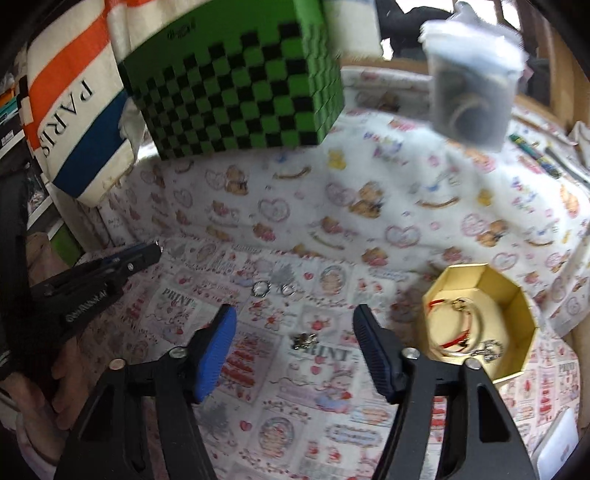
The z-distance from the camera to the small silver charm at (303, 340) is 195mm.
Between the spot at pixel (291, 260) and the gold box at (479, 325), the more distant from the lens is the spot at pixel (291, 260).
Of the pair the spot at pixel (462, 168) and the spot at pixel (288, 343), the one farther out is the spot at pixel (288, 343).
The spot at pixel (247, 231) appears at a camera distance of 273mm.
In this image, the depth of the spot at pixel (321, 215) is roughly 219mm.
Between the spot at pixel (378, 228) and the spot at pixel (374, 368), the one lying at greater depth is the spot at pixel (378, 228).
From the small silver charm at (303, 340) to the gold box at (479, 325) it is 178mm.
